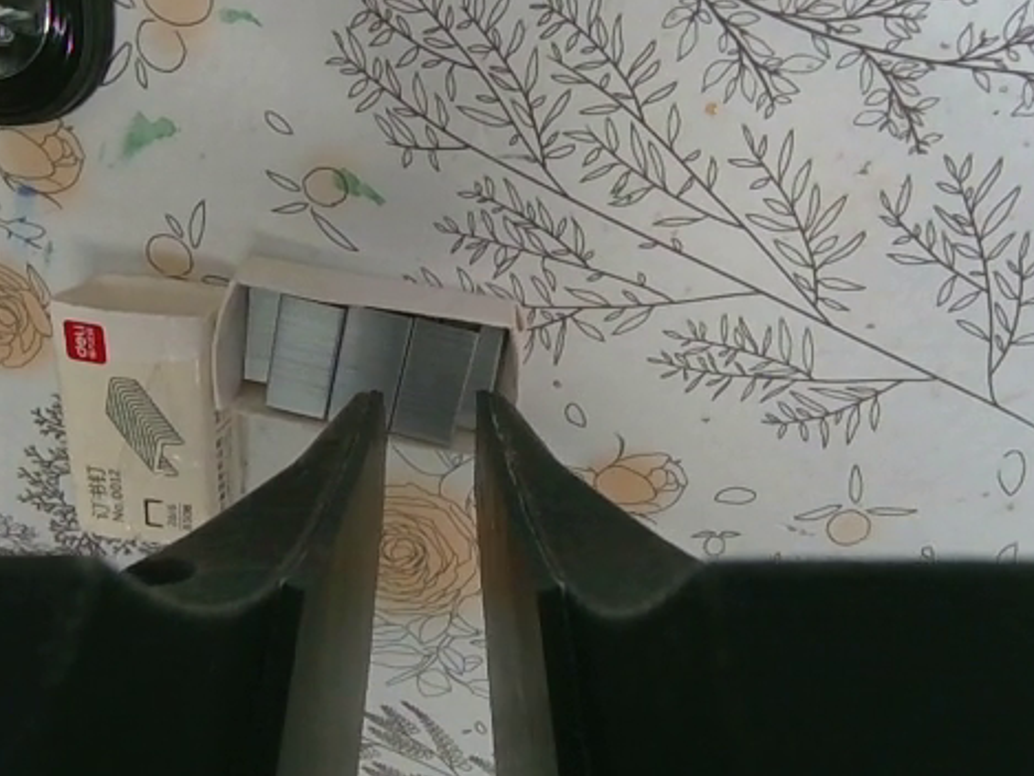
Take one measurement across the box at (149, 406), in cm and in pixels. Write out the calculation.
True span ~ 3.1 cm
Edge pixels: (64, 416), (215, 400)
Apparent span = sqrt((215 - 64)**2 + (416 - 400)**2) = 152 px
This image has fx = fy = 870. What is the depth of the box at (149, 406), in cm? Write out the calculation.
Distance from the camera = focal length * true span / apparent span = 870 * 3.1 / 152 = 17.7 cm
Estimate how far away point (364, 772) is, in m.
0.234
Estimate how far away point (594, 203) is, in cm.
16.2
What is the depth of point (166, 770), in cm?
4.4
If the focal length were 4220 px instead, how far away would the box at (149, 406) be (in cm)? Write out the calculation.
Distance from the camera = focal length * true span / apparent span = 4220 * 3.1 / 152 = 86.1 cm
